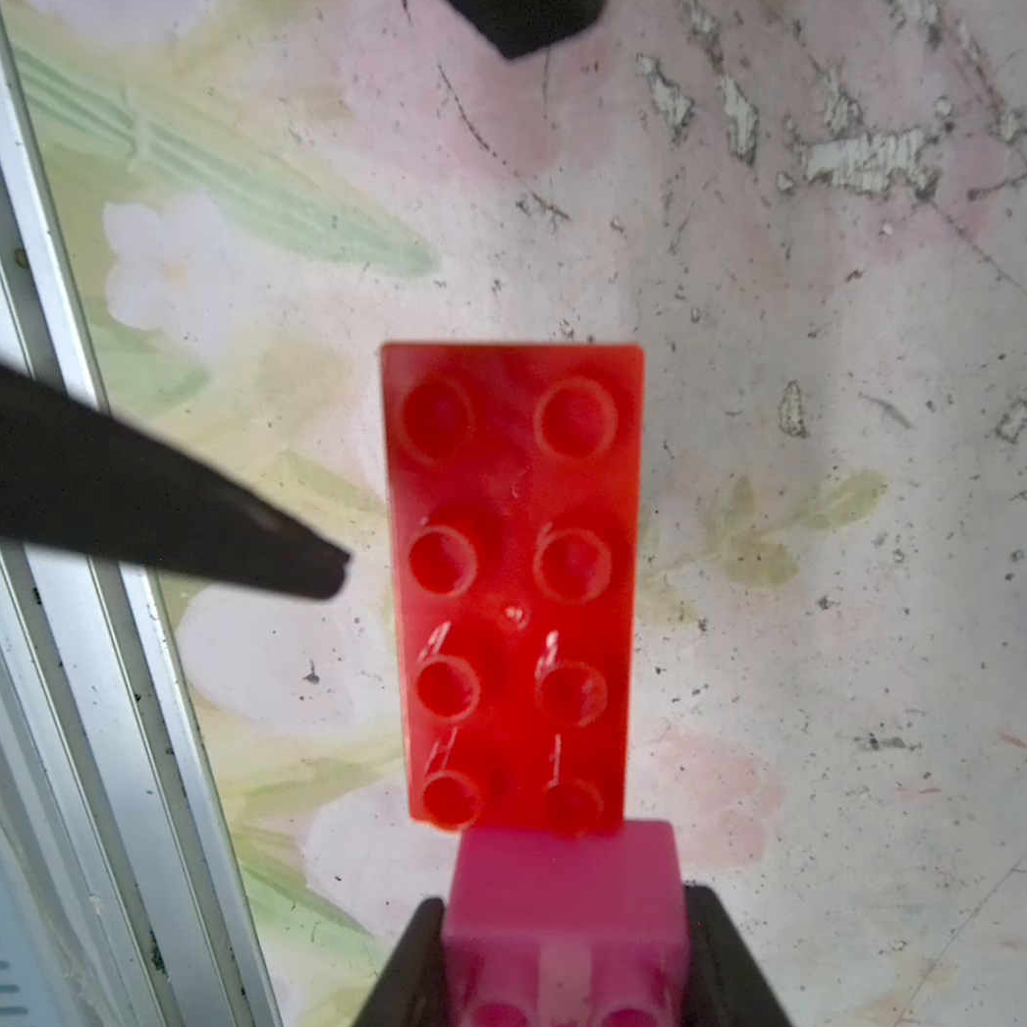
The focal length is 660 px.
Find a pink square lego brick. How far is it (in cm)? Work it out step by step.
Pixel: (567, 921)
Endpoints: (448, 983), (686, 972)
Span in the image = sqrt((686 - 448)^2 + (983 - 972)^2) = 238 px
True span: about 3.0 cm
Distance from the camera = focal length * true span / span in the image = 660 * 3.0 / 238 = 8.3 cm
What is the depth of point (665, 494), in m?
0.199
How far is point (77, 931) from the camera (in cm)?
25.8
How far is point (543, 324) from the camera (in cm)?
18.6
